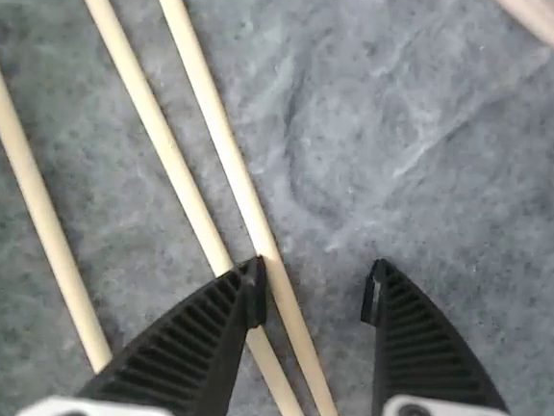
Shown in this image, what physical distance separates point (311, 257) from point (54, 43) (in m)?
0.092

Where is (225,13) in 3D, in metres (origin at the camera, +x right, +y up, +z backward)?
(-0.014, 0.053, -0.118)

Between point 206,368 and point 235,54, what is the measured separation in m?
0.080

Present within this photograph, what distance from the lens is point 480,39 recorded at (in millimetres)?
120

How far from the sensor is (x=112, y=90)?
120mm

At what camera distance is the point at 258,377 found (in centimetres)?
12.8

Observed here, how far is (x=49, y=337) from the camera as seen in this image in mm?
126

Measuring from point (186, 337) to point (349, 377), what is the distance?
5.7 centimetres

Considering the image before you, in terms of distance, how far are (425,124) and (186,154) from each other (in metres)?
0.068

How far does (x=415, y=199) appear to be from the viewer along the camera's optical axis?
0.408 feet

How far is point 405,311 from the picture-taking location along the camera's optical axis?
0.104 m

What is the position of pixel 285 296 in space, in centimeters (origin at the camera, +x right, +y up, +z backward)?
(0.2, -2.5, -12.5)

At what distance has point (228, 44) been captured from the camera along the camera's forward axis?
119 millimetres

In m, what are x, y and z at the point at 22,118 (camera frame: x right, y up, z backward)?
(-0.070, 0.025, -0.121)

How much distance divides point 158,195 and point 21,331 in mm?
55

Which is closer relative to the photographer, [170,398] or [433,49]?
[170,398]

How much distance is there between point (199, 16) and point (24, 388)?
4.58 inches

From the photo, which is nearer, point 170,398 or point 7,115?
point 170,398

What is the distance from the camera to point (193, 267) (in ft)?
0.408

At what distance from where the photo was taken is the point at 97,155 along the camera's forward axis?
0.122 metres

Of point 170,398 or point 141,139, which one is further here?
point 141,139
